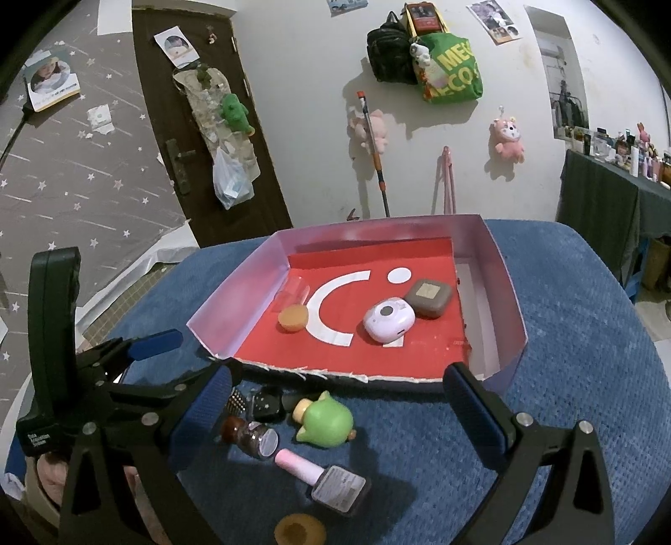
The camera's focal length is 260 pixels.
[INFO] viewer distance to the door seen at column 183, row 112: 79 centimetres.
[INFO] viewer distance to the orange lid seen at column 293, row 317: 30 centimetres.
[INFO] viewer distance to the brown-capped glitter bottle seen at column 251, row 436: 18 centimetres.
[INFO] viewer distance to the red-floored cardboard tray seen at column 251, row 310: 35 centimetres.
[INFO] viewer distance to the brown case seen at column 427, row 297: 26 centimetres.
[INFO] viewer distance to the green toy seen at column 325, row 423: 17 centimetres.
